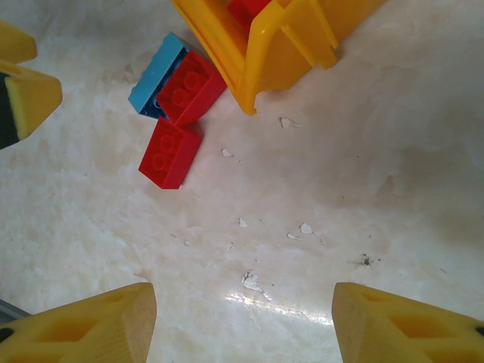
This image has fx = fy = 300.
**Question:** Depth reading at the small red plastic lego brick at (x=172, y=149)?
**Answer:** 22.7 cm

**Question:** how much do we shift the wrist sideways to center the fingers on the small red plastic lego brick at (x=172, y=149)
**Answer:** Left by 5.4 cm

